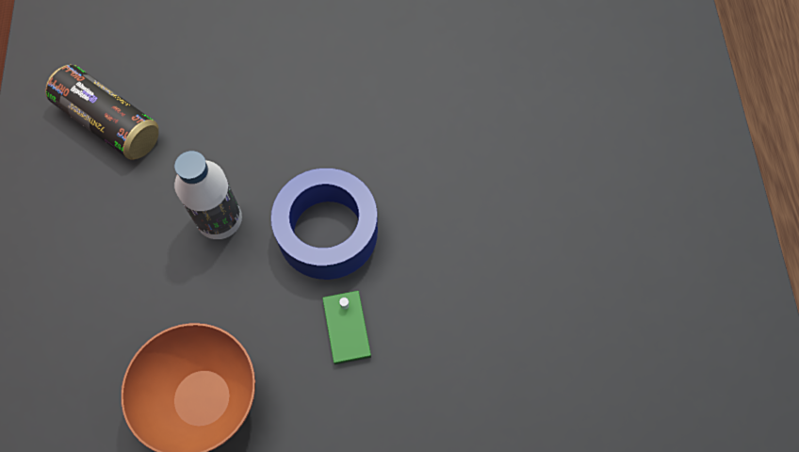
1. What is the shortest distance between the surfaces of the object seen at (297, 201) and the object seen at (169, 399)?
10.4 centimeters.
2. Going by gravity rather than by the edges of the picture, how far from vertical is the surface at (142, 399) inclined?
32 deg.
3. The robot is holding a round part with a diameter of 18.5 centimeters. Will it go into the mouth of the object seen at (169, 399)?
No.
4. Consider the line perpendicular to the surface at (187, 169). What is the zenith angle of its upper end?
0 deg.
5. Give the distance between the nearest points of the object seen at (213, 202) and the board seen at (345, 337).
13.1 centimeters.
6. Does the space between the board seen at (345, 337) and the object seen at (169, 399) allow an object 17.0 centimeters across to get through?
No.
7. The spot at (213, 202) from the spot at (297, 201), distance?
9.8 centimeters.
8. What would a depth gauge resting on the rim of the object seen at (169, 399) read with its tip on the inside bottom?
5.7 centimeters.
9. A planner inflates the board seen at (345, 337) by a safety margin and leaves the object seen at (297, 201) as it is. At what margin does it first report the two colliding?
2.2 centimeters.
